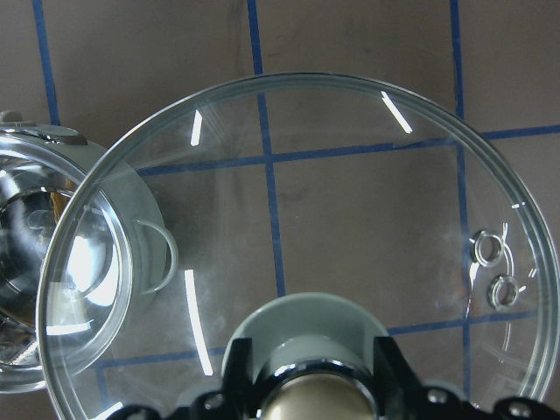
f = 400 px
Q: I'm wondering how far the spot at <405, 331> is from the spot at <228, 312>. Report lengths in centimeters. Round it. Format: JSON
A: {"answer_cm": 22}
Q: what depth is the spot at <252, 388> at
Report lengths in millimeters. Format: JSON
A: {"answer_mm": 141}
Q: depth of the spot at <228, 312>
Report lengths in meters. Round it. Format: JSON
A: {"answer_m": 0.47}
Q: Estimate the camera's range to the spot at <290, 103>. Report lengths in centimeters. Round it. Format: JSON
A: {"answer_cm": 46}
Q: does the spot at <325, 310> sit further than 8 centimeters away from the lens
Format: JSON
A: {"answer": true}
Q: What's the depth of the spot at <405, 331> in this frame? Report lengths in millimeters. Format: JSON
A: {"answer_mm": 504}
